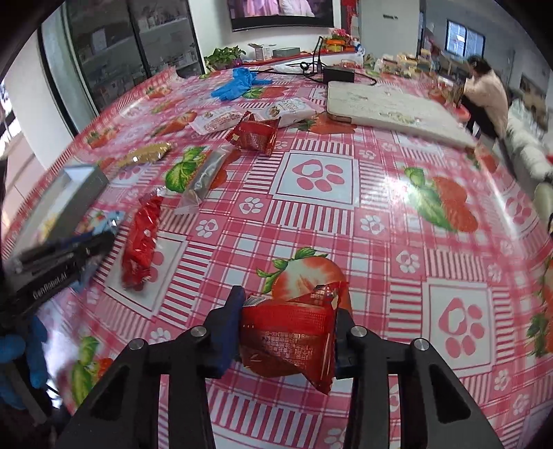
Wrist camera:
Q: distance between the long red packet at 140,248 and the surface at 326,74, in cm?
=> The distance is about 45.1 cm.
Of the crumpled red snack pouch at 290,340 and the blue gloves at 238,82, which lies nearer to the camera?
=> The crumpled red snack pouch, by the look of it.
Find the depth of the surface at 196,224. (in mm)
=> About 169 mm.
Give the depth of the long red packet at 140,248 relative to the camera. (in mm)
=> The depth is 142 mm.
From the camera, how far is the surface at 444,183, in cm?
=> Looks like 17.3 cm.
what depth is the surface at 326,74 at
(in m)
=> 0.341 m from the camera.
